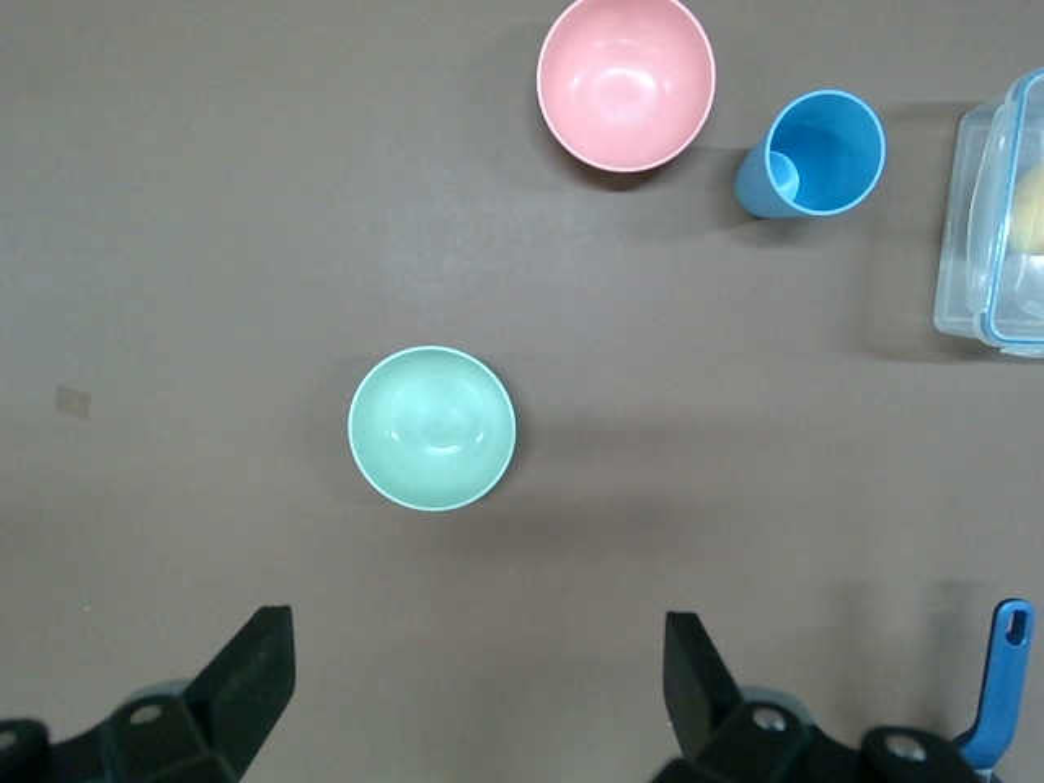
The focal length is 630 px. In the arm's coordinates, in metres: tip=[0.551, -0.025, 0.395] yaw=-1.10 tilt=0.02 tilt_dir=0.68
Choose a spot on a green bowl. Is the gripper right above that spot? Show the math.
Green bowl: at (429, 415)
Going straight down, the gripper lands at: (510, 424)
Gap right in the picture ≈ -0.071 m
Gap up in the picture ≈ 0.005 m
Picture right, in the arm's axes = (cos(yaw), sin(yaw)) = (cos(-1.10), sin(-1.10)) = (0.454, -0.891)
Picture up, in the arm's axes = (-sin(yaw), cos(yaw)) = (0.891, 0.454)
Move = gap right · picture right + gap up · picture up = -0.071 · (0.454, -0.891) + 0.005 · (0.891, 0.454) = (-0.028, 0.066) m
Goal = tip + move = (0.551, -0.025) + (-0.028, 0.066) = (0.523, 0.041) m
Length of the move = √((-0.028)² + 0.066²) = 0.072 m
Lined up (within 0.02 m)? 0.072 ≥ 0.02, so no
